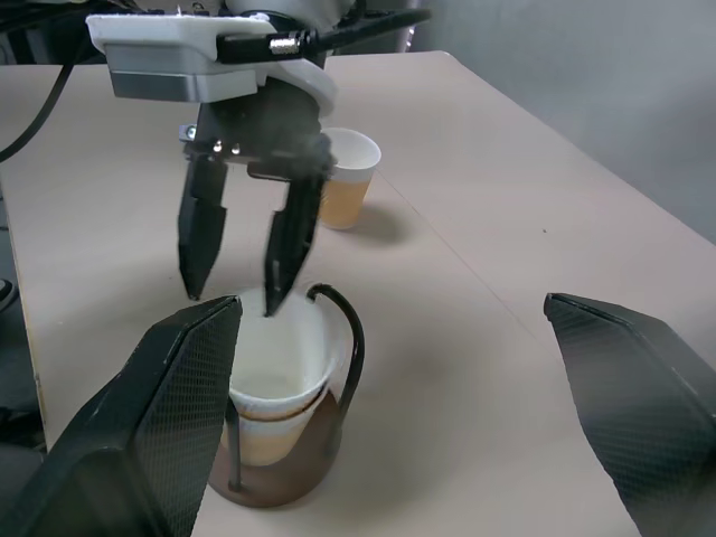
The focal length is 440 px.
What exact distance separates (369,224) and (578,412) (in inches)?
16.07

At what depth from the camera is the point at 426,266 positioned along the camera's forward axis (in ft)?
1.499

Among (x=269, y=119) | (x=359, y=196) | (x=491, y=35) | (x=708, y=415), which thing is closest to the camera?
(x=708, y=415)

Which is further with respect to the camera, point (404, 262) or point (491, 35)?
point (491, 35)

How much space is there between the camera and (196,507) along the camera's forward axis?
75 mm

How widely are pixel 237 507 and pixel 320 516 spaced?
52 mm

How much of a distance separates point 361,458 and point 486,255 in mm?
273

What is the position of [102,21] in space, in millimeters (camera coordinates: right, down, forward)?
(-79, -78, 139)

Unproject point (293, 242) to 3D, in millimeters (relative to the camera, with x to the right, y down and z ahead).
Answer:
(-28, -12, 212)

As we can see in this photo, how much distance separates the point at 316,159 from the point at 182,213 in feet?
0.225

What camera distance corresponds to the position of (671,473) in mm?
64

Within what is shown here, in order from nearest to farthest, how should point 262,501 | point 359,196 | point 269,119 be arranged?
point 269,119
point 262,501
point 359,196

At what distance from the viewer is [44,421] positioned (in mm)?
298

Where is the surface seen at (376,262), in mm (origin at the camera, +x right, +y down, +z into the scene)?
(25, -6, 448)

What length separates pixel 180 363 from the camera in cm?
7.0

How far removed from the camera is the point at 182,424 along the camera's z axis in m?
0.070

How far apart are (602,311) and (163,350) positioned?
7.8 centimetres

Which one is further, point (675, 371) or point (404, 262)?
point (404, 262)

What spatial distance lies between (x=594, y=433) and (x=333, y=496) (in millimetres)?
243

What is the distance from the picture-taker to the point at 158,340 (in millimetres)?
73

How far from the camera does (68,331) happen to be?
0.340 meters

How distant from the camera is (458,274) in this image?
457mm

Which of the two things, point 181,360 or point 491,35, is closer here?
point 181,360
